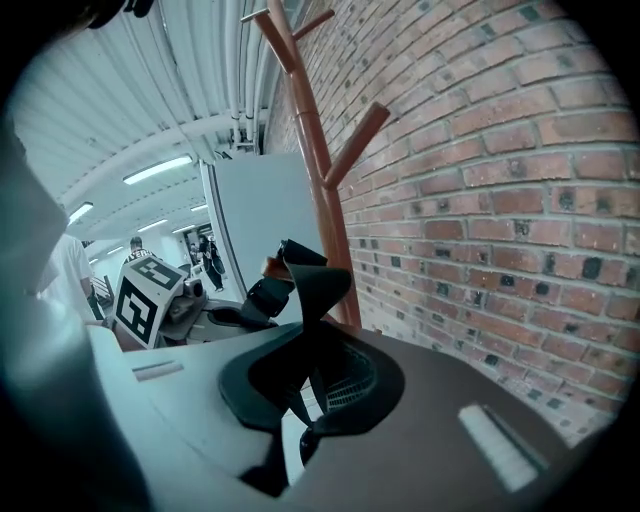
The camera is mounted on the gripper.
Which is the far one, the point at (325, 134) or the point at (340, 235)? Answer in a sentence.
Measured from the camera, the farther of the point at (325, 134) and the point at (340, 235) is the point at (325, 134).
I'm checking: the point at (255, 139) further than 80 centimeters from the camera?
yep
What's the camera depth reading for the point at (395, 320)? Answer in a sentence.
By my estimate, the point at (395, 320) is 59.3 centimeters from the camera.
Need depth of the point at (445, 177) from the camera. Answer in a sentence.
By my estimate, the point at (445, 177) is 27.5 centimeters from the camera.
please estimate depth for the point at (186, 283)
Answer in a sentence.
Seen from the camera, the point at (186, 283) lies at a depth of 14.7 centimeters.
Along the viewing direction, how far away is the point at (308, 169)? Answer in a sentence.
The z-distance from the camera to the point at (308, 169) is 15.8 centimeters.
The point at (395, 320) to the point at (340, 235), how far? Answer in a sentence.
From the point at (395, 320) to the point at (340, 235) it is 61.7 centimeters.
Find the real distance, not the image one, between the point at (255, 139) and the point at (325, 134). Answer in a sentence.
A string stretched from the point at (255, 139) to the point at (325, 134) would measure 182.2 centimeters.
